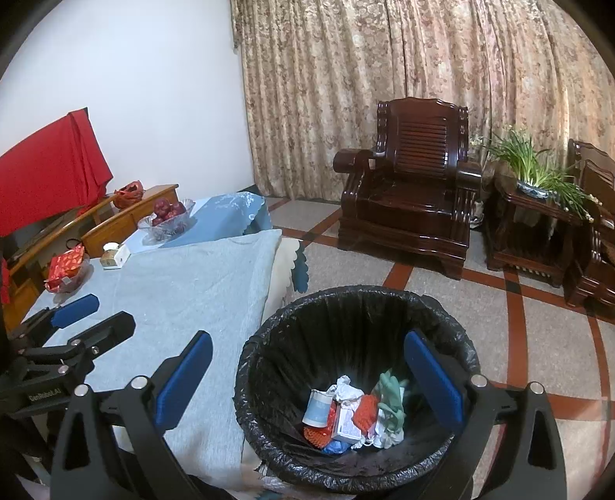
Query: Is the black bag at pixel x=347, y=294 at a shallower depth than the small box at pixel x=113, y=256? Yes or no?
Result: yes
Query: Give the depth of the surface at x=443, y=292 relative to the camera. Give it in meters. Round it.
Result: 1.08 meters
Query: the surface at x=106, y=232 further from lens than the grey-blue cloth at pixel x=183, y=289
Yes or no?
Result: yes
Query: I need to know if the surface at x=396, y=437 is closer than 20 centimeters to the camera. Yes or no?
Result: no
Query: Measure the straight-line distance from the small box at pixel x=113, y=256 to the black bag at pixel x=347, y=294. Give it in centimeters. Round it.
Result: 82 centimeters
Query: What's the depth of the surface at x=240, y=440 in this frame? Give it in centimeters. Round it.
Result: 22 centimeters
